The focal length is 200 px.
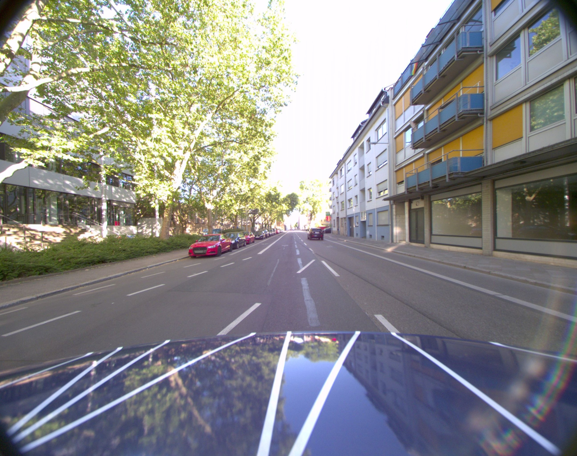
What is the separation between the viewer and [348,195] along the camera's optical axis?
31.3 metres

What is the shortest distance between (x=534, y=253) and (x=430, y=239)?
5495mm

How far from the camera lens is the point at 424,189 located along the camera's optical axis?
11238 millimetres

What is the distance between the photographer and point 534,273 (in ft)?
21.0

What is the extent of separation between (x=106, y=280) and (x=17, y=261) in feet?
8.28

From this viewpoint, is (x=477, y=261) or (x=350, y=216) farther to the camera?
(x=350, y=216)

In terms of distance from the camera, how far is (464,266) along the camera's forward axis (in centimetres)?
791

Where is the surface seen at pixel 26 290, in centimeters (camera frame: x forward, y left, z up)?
(606, 787, -180)

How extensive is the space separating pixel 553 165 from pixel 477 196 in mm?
3387

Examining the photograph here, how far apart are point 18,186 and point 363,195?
32.3 metres

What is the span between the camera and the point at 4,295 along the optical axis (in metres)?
5.71

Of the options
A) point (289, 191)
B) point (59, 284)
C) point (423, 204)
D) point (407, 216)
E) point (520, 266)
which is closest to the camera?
point (59, 284)

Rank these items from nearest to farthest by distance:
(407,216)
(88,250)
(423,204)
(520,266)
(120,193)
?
1. (520,266)
2. (88,250)
3. (423,204)
4. (407,216)
5. (120,193)

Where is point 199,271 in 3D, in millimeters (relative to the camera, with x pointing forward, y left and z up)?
(8750, 3912, -1759)

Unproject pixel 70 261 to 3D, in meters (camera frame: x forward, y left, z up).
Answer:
(8.27, 8.93, -1.28)

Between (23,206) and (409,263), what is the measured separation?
29102 mm

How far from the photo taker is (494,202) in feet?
28.7

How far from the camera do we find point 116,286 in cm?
673

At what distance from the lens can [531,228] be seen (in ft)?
41.7

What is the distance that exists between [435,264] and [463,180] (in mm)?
4066

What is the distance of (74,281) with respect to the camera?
23.2 feet

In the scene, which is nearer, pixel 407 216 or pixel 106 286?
pixel 106 286

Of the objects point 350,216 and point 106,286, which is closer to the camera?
point 106,286
